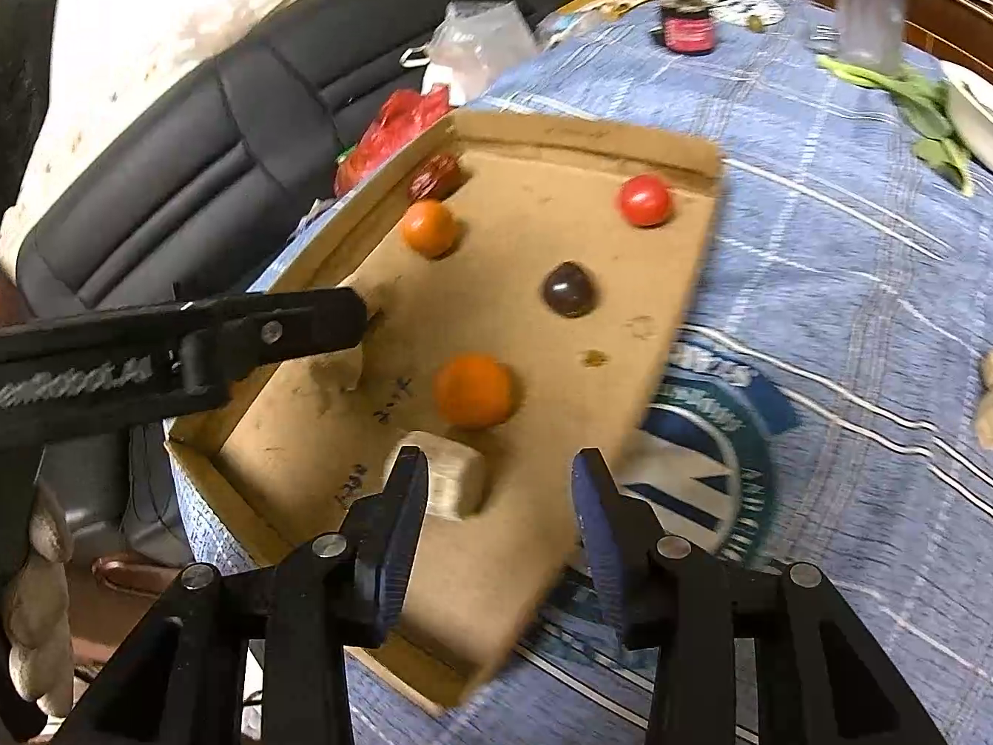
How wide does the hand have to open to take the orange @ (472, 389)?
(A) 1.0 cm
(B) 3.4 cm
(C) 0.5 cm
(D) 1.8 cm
(B)

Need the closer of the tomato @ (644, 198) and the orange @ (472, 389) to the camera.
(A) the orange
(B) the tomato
(A)

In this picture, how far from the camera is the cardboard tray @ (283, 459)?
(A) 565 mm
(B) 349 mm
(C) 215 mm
(C)

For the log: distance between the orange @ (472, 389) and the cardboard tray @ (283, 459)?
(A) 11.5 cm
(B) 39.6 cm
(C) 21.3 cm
(A)

